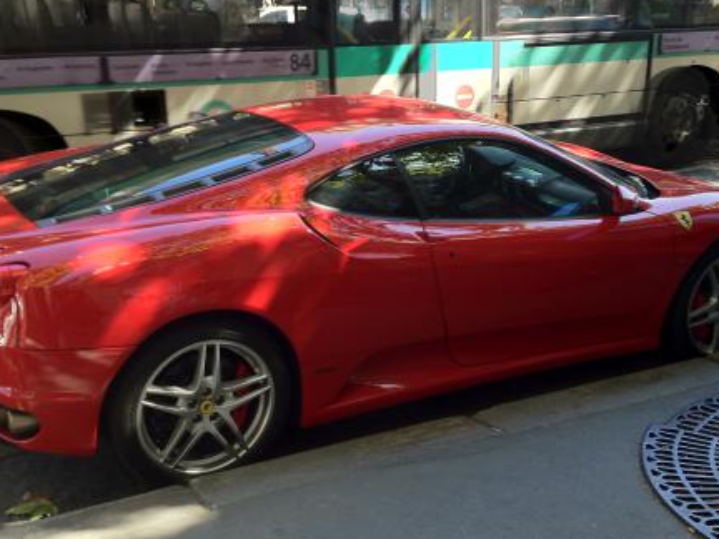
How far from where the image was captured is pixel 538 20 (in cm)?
971

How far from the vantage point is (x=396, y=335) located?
4.33 meters

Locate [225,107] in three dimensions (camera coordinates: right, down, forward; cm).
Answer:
(-109, -132, 820)

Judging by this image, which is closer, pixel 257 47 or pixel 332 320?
pixel 332 320

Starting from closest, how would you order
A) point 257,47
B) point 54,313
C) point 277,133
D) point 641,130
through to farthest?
point 54,313
point 277,133
point 257,47
point 641,130

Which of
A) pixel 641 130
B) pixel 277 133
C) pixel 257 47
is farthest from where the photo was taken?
pixel 641 130

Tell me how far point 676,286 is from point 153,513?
9.43 ft

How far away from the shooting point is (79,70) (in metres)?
7.59

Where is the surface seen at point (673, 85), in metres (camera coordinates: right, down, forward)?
(3.43, -2.01, 10.97)

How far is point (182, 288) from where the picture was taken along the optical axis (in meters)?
3.78

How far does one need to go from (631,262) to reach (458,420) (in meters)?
1.17

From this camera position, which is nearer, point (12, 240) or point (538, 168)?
point (12, 240)

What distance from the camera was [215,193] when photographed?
13.6ft

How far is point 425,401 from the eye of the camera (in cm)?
491

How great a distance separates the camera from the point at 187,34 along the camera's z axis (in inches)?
314

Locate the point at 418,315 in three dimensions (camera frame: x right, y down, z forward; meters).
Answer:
(0.26, 0.20, 4.36)

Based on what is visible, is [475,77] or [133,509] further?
[475,77]

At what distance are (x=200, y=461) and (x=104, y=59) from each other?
14.8ft

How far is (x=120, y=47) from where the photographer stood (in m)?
7.71

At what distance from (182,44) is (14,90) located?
135 cm

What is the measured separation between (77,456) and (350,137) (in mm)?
1784

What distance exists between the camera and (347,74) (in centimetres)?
875

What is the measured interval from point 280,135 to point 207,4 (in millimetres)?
3817
